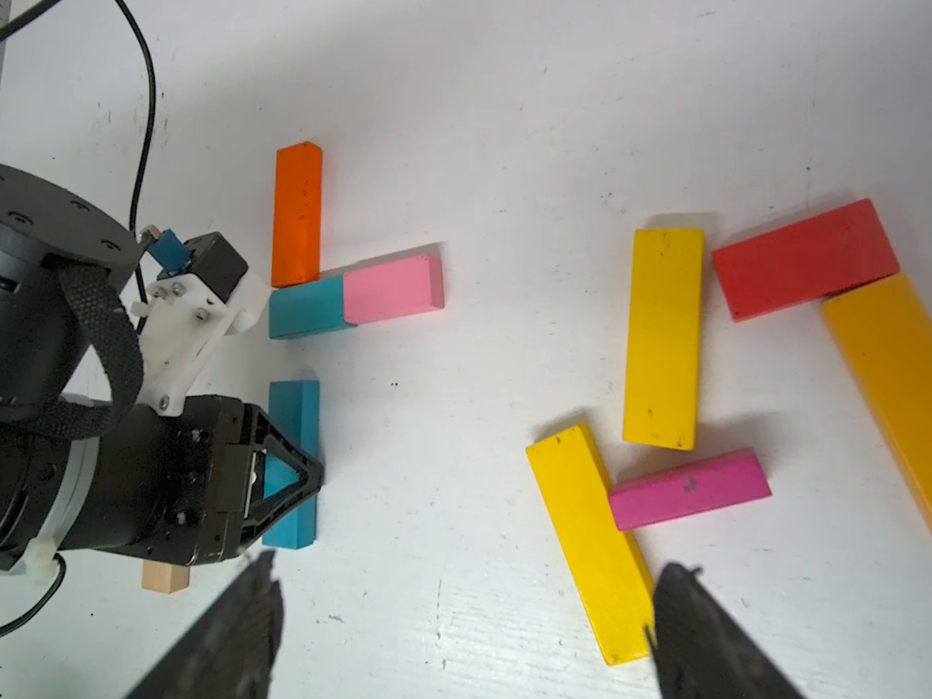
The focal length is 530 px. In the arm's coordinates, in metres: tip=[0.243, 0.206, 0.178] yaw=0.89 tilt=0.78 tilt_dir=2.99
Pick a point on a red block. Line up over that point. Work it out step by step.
Red block: pixel (803, 257)
Spot straight below the gripper: (621, 480)
Error right in the image ≈ 0.075 m
Error up in the image ≈ 0.087 m
Image right, in the arm's axes = (cos(yaw), sin(yaw)) = (cos(0.89), sin(0.89)) = (0.629, 0.777)
Image up, in the arm's axes = (-sin(yaw), cos(yaw)) = (-0.777, 0.629)
Move = error right · image right + error up · image up = 0.075 · (0.629, 0.777) + 0.087 · (-0.777, 0.629) = (-0.020, 0.113) m
New position = tip + move = (0.243, 0.206) + (-0.020, 0.113) = (0.223, 0.319) m
Distance to move = √((-0.020)² + 0.113²) = 0.115 m
Lined up before the move (within 0.02 m)? 0.115 ≥ 0.02, so no
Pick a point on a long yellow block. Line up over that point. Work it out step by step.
Long yellow block: pixel (590, 539)
Spot straight below the gripper: (621, 480)
Error right in the image ≈ -0.015 m
Error up in the image ≈ -0.024 m
Image right, in the arm's axes = (cos(yaw), sin(yaw)) = (cos(0.89), sin(0.89)) = (0.629, 0.777)
Image up, in the arm's axes = (-sin(yaw), cos(yaw)) = (-0.777, 0.629)
Move = error right · image right + error up · image up = -0.015 · (0.629, 0.777) + (-0.024) · (-0.777, 0.629) = (0.009, -0.027) m
New position = tip + move = (0.243, 0.206) + (0.009, -0.027) = (0.252, 0.179) m
Distance to move = √(0.009² + (-0.027)²) = 0.028 m
Lined up before the move (within 0.02 m)? 0.028 ≥ 0.02, so no
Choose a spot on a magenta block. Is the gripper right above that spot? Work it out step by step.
Magenta block: pixel (688, 486)
Spot straight below the gripper: (621, 480)
Error right in the image ≈ 0.027 m
Error up in the image ≈ 0.001 m
Image right, in the arm's axes = (cos(yaw), sin(yaw)) = (cos(0.89), sin(0.89)) = (0.629, 0.777)
Image up, in the arm's axes = (-sin(yaw), cos(yaw)) = (-0.777, 0.629)
Move = error right · image right + error up · image up = 0.027 · (0.629, 0.777) + 0.001 · (-0.777, 0.629) = (0.016, 0.022) m
New position = tip + move = (0.243, 0.206) + (0.016, 0.022) = (0.259, 0.228) m
Distance to move = √(0.016² + 0.022²) = 0.027 m
Lined up (within 0.02 m)? 0.027 ≥ 0.02, so no
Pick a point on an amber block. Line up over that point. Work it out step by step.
Amber block: pixel (930, 413)
Spot straight below the gripper: (621, 480)
Error right in the image ≈ 0.109 m
Error up in the image ≈ 0.029 m
Image right, in the arm's axes = (cos(yaw), sin(yaw)) = (cos(0.89), sin(0.89)) = (0.629, 0.777)
Image up, in the arm's axes = (-sin(yaw), cos(yaw)) = (-0.777, 0.629)
Move = error right · image right + error up · image up = 0.109 · (0.629, 0.777) + 0.029 · (-0.777, 0.629) = (0.046, 0.103) m
New position = tip + move = (0.243, 0.206) + (0.046, 0.103) = (0.289, 0.309) m
Distance to move = √(0.046² + 0.103²) = 0.113 m
Lined up before the move (within 0.02 m)? 0.113 ≥ 0.02, so no
